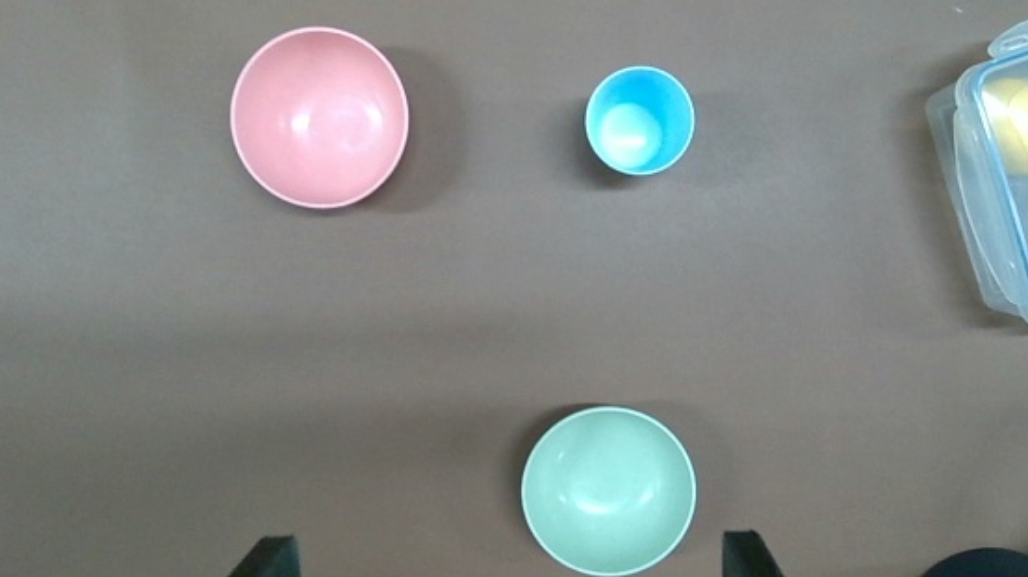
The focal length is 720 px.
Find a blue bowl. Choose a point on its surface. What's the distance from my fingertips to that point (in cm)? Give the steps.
Where the fingertips would meet: at (514, 542), depth ≈ 16.4 cm
Blue bowl: at (641, 119), depth ≈ 57.7 cm
Ahead = object depth - fingertip depth = 57.7 - 16.4 = 41.3 cm
Right of the fingertips ≈ 7.5 cm
Down from the fingertips ≈ -19.0 cm
Distance = √(ahead² + right² + down²) = √(41.3² + 7.5² + (-19.0)²) = 46.1 cm
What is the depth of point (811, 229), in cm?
58.9
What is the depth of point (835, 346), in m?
0.595
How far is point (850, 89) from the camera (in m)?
0.580
